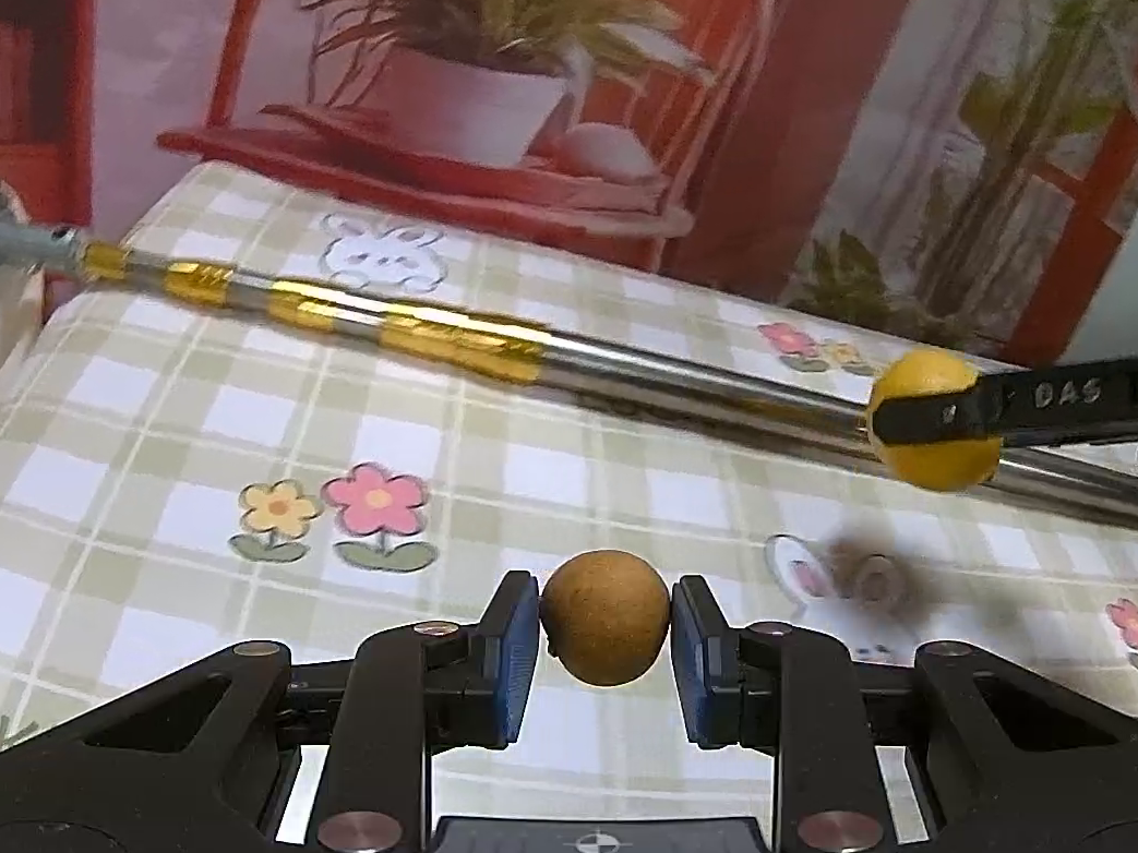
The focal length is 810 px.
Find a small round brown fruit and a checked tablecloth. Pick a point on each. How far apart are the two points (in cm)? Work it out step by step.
Small round brown fruit: pixel (606, 633), depth ~ 14.0 cm
Checked tablecloth: pixel (180, 425), depth ~ 30.2 cm
Difference in the image plane ~ 17.5 cm
Depth difference = 30.2 - 14.0 = 16.2 cm
Straight-line distance = sqrt(difference in the image plane**2 + depth difference**2) = sqrt(17.5**2 + 16.2**2) = 23.8 cm
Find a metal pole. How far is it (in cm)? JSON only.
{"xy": [671, 376], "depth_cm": 39.3}
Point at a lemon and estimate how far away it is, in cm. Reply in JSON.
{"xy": [930, 464], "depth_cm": 26.8}
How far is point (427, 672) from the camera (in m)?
0.103
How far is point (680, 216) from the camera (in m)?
0.705
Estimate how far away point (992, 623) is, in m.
0.350
